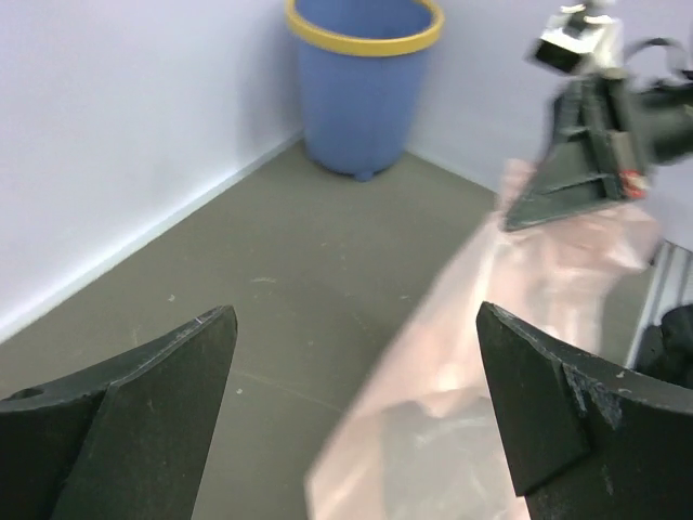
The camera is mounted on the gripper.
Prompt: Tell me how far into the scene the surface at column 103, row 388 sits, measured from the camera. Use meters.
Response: Roughly 0.077 m.

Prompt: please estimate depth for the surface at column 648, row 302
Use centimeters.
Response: The camera is 67.1 cm from the surface at column 648, row 302.

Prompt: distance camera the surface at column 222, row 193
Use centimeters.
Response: Depth: 78.7 cm.

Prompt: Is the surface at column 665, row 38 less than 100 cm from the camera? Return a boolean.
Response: True

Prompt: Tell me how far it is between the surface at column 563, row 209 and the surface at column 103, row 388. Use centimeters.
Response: About 32.5 cm.

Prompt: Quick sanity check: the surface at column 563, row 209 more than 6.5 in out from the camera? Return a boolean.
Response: True

